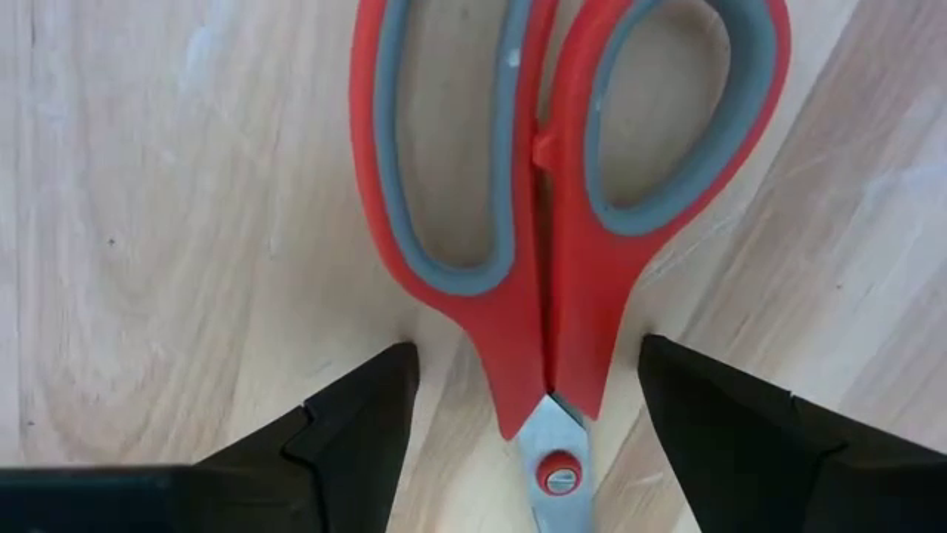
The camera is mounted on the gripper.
| the red-handled scissors lateral displacement from the gripper axis | right: 0.2 centimeters |
| the red-handled scissors vertical alignment error from the gripper's centerline, hand camera | up: 1.6 centimeters |
